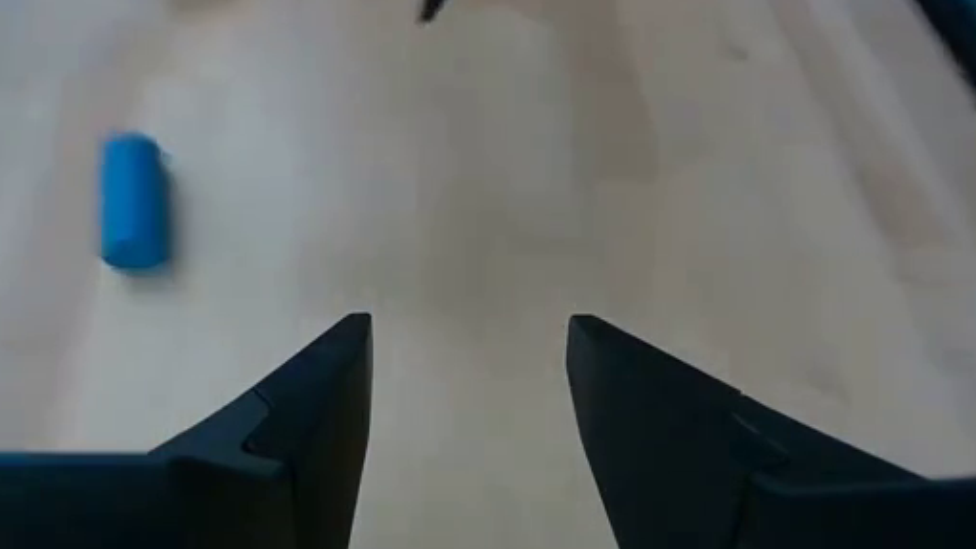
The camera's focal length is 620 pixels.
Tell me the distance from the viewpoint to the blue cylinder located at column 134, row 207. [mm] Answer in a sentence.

The blue cylinder located at column 134, row 207 has a depth from the camera of 277 millimeters.

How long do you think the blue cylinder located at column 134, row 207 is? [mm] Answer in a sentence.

A ruler laid along the blue cylinder located at column 134, row 207 would read about 66 millimeters.

